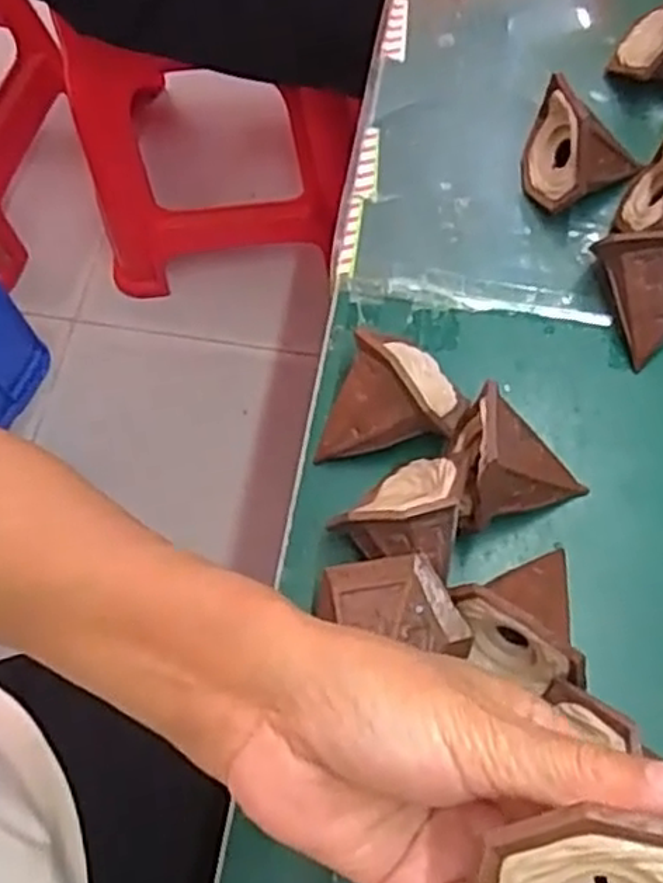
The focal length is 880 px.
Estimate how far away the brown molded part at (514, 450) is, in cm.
39.4
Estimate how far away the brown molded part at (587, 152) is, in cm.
46.2
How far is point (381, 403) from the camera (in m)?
0.386
